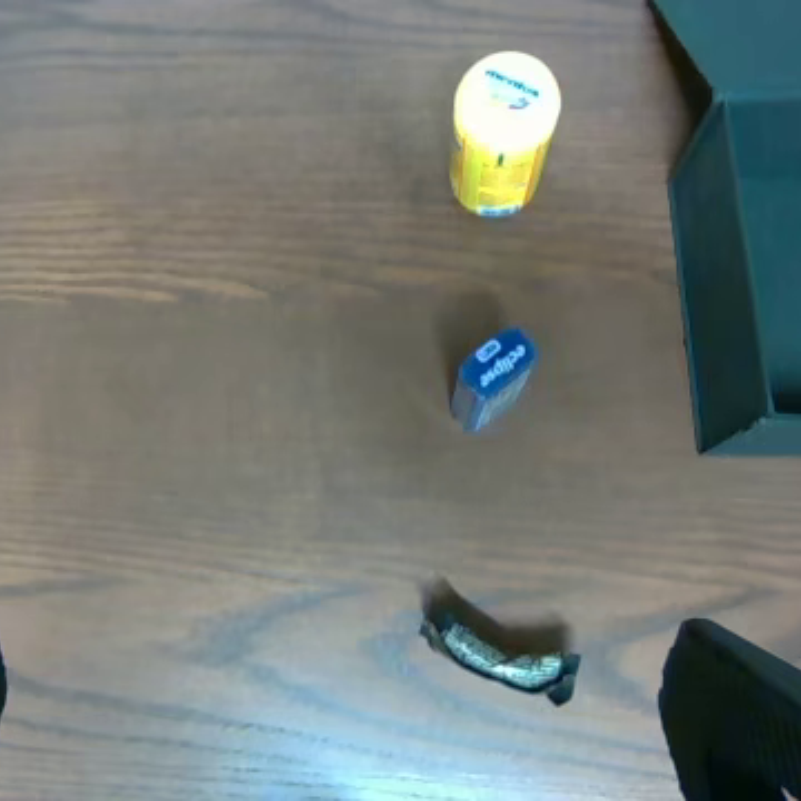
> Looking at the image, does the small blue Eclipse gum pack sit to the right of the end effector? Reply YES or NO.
YES
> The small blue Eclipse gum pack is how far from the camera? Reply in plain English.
Seen from the camera, the small blue Eclipse gum pack lies at a depth of 14.1 inches.
